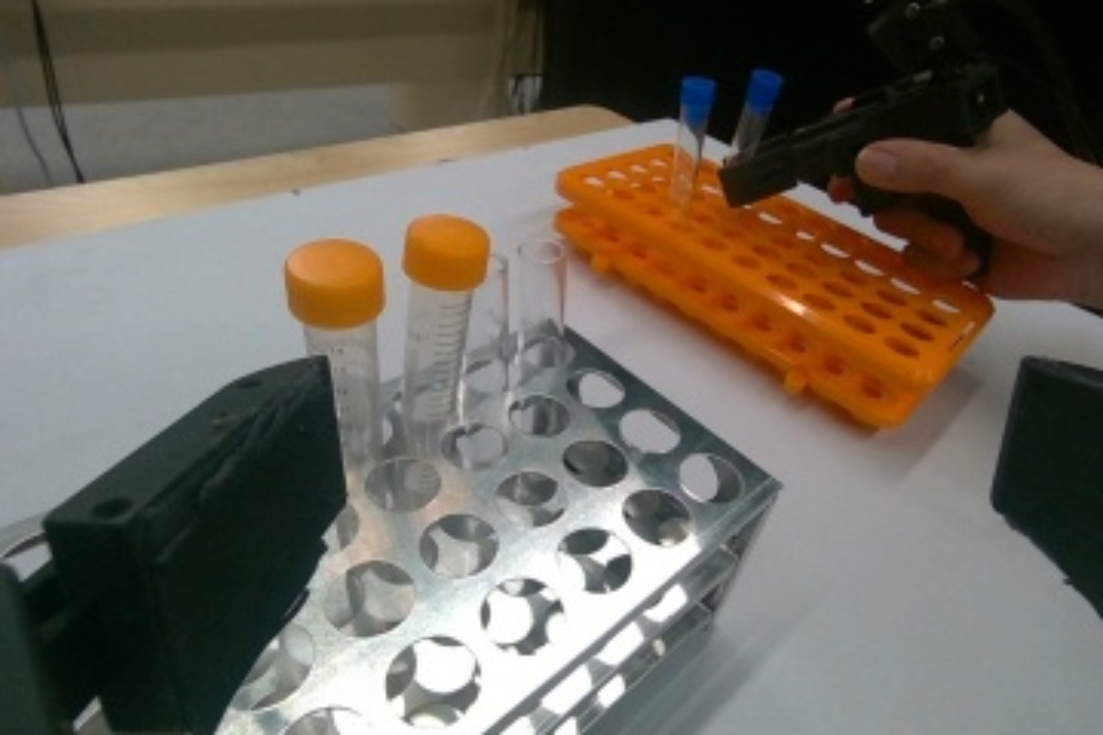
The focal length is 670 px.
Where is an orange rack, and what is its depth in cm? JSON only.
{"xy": [807, 292], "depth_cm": 34.4}
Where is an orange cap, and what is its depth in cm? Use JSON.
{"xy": [332, 267], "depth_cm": 14.4}
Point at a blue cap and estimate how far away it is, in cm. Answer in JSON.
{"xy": [767, 81], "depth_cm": 34.9}
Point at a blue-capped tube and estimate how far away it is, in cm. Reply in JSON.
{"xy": [700, 87], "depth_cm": 32.7}
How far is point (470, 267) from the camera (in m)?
0.16
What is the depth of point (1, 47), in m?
1.16
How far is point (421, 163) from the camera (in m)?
0.55
